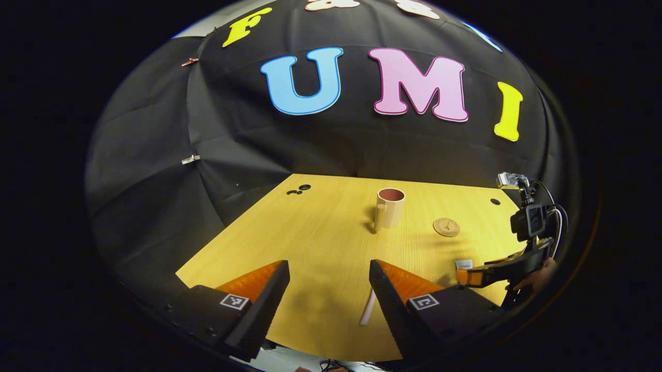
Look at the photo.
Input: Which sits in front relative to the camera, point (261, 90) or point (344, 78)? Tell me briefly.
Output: It looks like point (344, 78) is nearer.
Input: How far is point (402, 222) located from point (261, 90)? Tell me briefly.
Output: I'd say 736 millimeters.
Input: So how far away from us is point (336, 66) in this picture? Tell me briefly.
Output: Maybe 412 millimeters.
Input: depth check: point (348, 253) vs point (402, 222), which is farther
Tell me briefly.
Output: Point (402, 222) is deeper.
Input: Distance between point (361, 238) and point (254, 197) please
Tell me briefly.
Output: It's about 601 millimeters.
